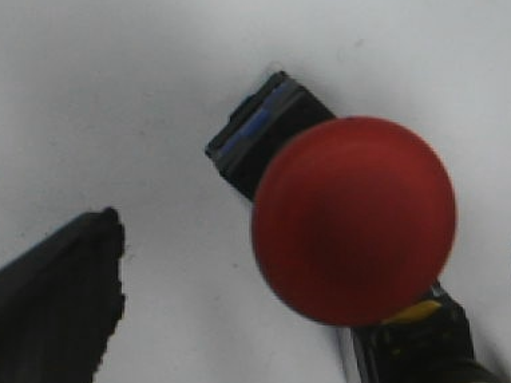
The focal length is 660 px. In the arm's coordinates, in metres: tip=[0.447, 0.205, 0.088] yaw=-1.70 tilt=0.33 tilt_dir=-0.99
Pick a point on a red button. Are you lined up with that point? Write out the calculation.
Red button: pixel (353, 218)
Where the gripper would land: (318, 287)
Gap right in the picture ≈ 0.005 m
Gap up in the picture ≈ 0.013 m
Picture right, in the arm's axes = (cos(yaw), sin(yaw)) = (cos(-1.70), sin(-1.70)) = (-0.129, -0.992)
Picture up, in the arm's axes = (-sin(yaw), cos(yaw)) = (0.992, -0.129)
Move = gap right × picture right + gap up × picture up = 0.005 × (-0.129, -0.992) + 0.013 × (0.992, -0.129) = (0.012, -0.007) m
New position = tip + move = (0.447, 0.205) + (0.012, -0.007) = (0.459, 0.198) m
Length of the move = √(0.012² + (-0.007)²) = 0.014 m
Lined up (within 0.02 m)? 0.014 < 0.02, so yes
